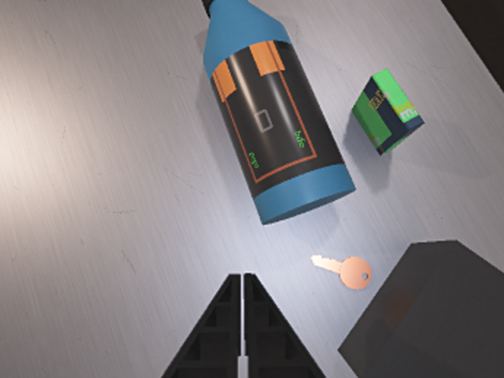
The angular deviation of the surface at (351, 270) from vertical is 90°.
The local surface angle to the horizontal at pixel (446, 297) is 0°.
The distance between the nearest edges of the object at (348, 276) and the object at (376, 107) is 7.0 cm.
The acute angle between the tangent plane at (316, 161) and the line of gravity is 72°.
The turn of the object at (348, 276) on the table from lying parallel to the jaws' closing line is 11°.
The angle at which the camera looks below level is 80°.
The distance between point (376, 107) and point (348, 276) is 10.6 cm.
